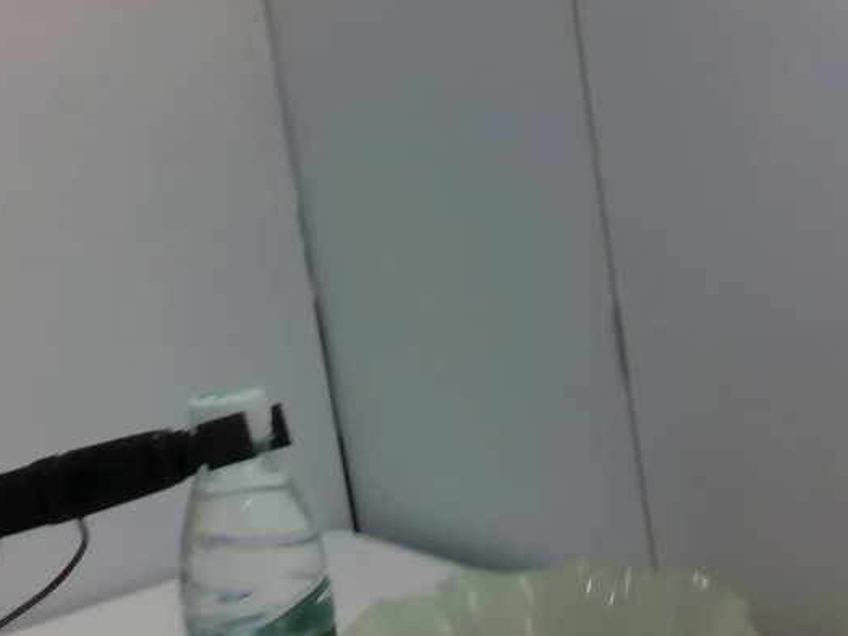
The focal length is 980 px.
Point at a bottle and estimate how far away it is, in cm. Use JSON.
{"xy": [256, 597], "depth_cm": 38.1}
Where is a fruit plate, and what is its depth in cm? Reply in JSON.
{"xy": [638, 630], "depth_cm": 55.3}
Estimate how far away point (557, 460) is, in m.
0.687
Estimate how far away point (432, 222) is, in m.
0.744
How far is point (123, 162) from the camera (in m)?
0.833
